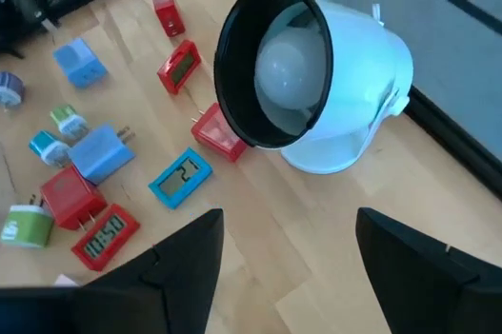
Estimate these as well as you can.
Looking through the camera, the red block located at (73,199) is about 0.33 meters away.
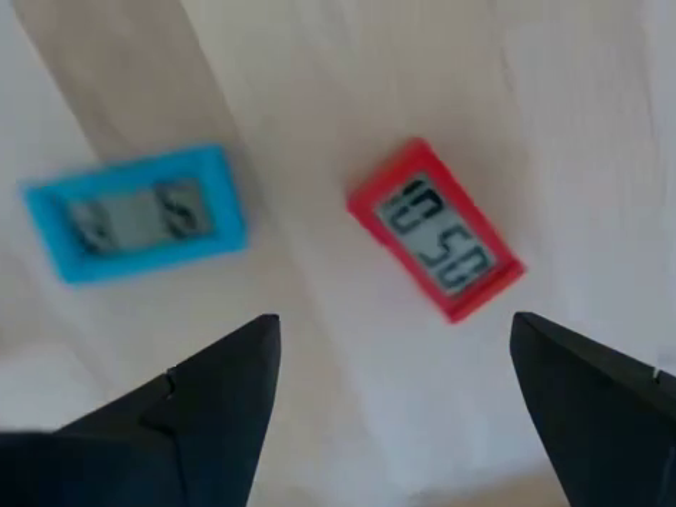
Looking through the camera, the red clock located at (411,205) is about 0.16 meters away.
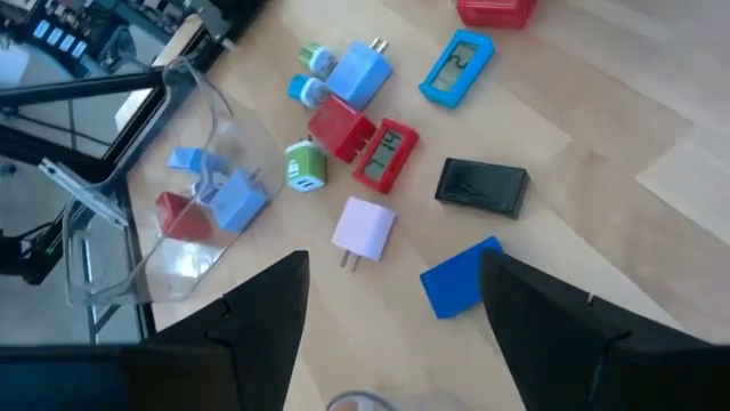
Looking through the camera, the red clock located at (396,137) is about 0.33 meters away.
